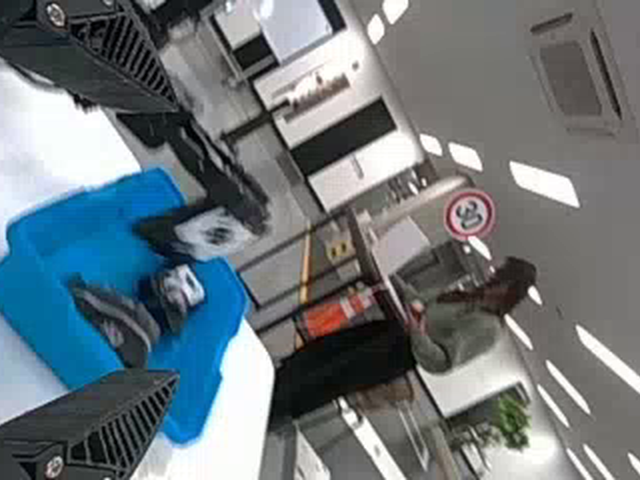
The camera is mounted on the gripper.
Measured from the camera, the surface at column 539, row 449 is 6.97 m away.
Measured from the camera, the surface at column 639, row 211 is 2.92 m away.
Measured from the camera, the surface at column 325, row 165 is 7.11 m away.
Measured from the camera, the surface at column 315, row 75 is 6.54 m away.
